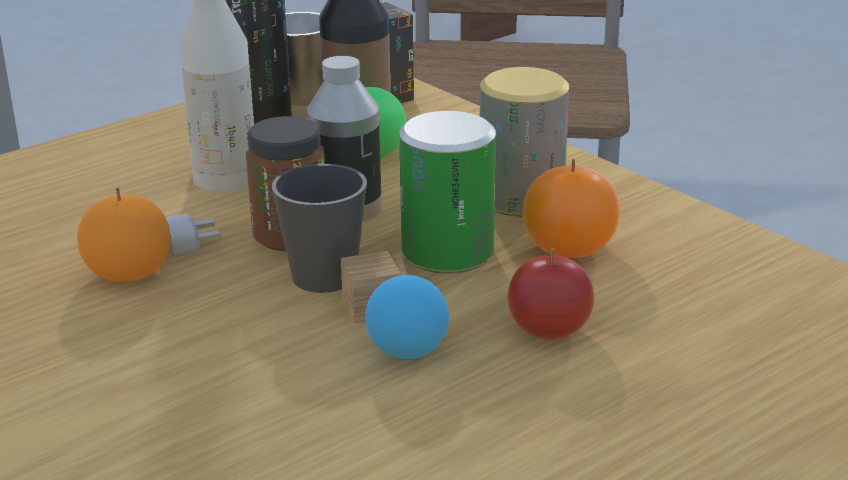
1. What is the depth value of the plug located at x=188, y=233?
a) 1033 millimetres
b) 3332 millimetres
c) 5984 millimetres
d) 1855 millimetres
a
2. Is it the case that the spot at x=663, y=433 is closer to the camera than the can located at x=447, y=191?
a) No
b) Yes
b
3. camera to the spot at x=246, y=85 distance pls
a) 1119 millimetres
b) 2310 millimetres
a
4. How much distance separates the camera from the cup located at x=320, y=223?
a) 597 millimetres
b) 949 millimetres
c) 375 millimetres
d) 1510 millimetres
b
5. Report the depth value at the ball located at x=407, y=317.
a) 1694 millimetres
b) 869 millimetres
b
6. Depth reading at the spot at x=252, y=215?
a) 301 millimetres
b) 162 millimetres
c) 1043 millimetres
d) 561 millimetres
c
